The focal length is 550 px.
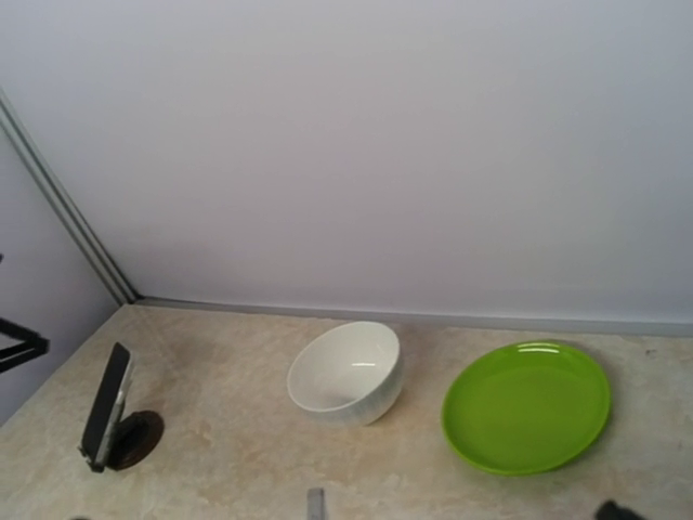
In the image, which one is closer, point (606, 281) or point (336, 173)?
point (606, 281)

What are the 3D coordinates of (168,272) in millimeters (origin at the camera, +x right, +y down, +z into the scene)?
(-302, 21, 941)

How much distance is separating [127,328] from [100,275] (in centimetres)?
16.7

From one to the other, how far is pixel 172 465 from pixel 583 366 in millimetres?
455

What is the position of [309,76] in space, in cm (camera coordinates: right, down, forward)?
(-3.2, -18.5, 54.1)

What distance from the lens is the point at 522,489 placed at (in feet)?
1.363

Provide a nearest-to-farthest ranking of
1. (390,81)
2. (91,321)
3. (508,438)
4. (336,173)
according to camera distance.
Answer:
(508,438) → (390,81) → (336,173) → (91,321)

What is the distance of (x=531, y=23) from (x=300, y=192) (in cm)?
33.6

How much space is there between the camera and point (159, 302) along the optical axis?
3.241 ft

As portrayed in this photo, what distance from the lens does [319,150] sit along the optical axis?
1.956 feet

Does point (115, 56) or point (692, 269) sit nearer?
point (692, 269)

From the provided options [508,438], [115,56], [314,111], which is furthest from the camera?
[115,56]

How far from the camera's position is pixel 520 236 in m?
0.536

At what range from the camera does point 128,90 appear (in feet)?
2.267

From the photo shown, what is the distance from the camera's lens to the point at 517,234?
536 millimetres

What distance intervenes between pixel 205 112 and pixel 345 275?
269 mm

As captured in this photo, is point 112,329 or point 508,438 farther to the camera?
point 112,329

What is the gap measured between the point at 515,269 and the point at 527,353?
0.097 meters

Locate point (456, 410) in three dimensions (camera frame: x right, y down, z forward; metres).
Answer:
(0.107, 0.139, 0.497)

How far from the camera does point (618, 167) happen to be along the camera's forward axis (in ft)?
1.441

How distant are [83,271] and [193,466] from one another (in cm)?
58.1

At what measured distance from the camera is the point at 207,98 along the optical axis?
0.629m

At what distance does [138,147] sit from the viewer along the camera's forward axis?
75.9 cm
